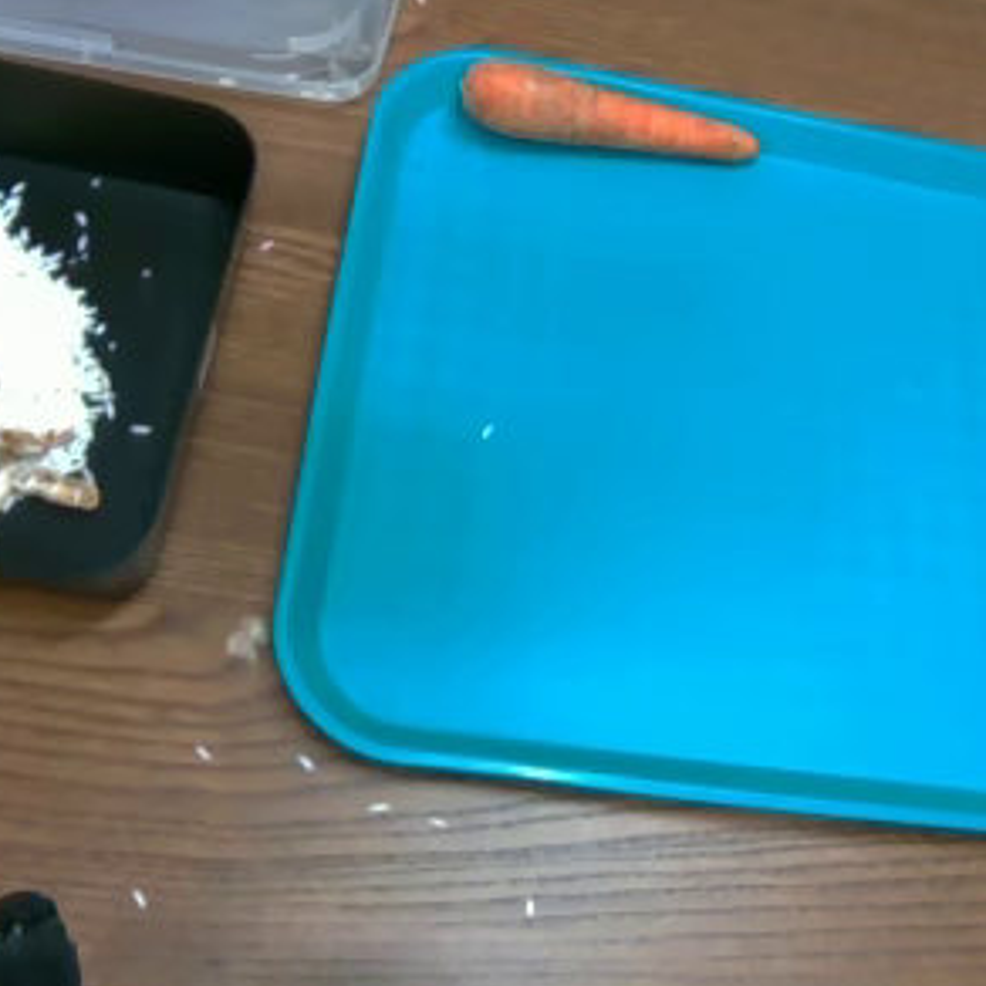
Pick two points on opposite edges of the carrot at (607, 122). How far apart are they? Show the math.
Real span ~ 12.4 cm
Opposite edges: (465, 87), (750, 158)
Apparent span = sqrt((750 - 465)**2 + (158 - 87)**2) = 294 px
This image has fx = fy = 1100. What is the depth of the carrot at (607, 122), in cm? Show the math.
Distance = focal length * real span / apparent span = 1100 * 12.4 / 294 = 46.4 cm
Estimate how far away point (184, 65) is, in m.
0.440
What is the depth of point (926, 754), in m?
0.398
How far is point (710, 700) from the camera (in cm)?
38.9
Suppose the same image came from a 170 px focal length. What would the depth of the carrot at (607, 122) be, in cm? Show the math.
Distance = focal length * real span / apparent span = 170 * 12.4 / 294 = 7.2 cm
